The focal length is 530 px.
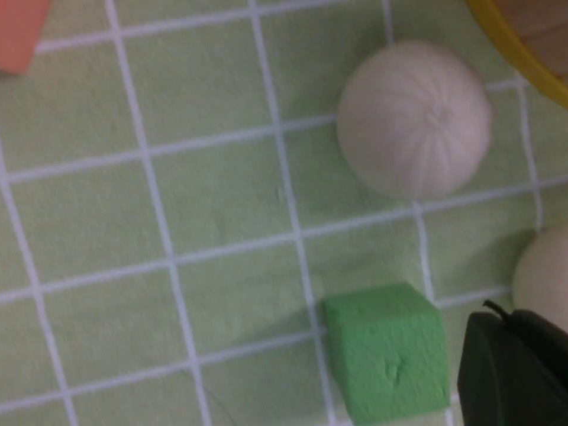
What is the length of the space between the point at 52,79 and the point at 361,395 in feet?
0.494

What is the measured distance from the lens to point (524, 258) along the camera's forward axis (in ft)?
0.662

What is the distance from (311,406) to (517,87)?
0.148 meters

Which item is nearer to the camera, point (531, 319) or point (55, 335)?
point (531, 319)

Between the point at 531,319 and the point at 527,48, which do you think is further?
the point at 527,48

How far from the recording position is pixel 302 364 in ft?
0.688

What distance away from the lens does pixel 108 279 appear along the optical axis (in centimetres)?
19.8

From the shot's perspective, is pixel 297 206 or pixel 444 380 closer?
pixel 444 380

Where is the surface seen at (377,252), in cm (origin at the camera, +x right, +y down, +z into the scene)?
(3.6, 1.6, 20.7)

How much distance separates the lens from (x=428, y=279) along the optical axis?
8.30 inches

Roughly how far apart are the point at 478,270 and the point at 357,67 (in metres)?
0.093

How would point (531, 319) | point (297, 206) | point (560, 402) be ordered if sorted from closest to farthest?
point (560, 402) → point (531, 319) → point (297, 206)

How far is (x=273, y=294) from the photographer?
0.673ft

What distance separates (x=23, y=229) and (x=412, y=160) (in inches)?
5.40

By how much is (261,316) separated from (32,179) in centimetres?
9.6

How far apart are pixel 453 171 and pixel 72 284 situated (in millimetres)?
140

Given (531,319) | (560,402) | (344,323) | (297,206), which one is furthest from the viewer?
(297,206)

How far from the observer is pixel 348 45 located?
0.196 meters

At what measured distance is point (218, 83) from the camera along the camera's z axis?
19.3 centimetres

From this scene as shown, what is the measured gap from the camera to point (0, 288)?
0.636 feet

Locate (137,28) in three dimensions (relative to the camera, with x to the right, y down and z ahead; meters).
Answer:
(-0.051, -0.064, 0.188)

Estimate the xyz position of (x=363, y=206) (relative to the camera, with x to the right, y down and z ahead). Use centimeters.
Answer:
(3.1, -0.3, 20.4)

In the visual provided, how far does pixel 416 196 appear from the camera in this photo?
185 mm
